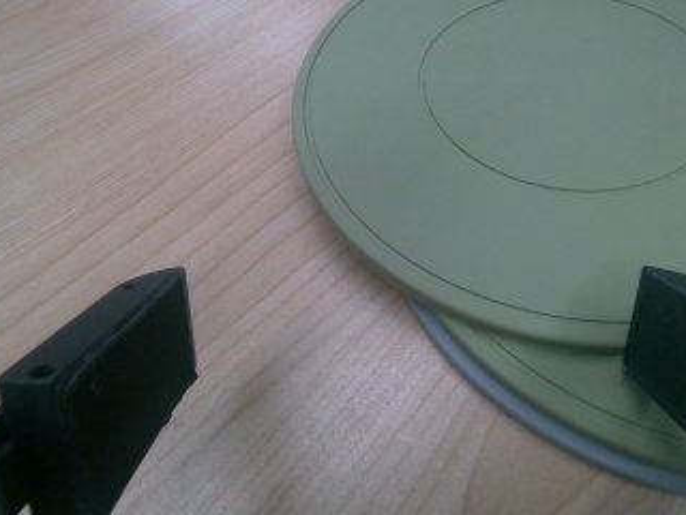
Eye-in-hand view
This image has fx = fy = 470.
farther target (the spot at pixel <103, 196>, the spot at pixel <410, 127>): spot at pixel <103, 196>
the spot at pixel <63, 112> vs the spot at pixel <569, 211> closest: spot at pixel <569, 211>
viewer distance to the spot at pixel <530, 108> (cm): 12.2
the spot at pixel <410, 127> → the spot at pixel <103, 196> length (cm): 10.0
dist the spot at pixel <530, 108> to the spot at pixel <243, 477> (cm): 11.6
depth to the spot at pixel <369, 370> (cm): 11.4
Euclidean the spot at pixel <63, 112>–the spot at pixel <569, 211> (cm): 17.6
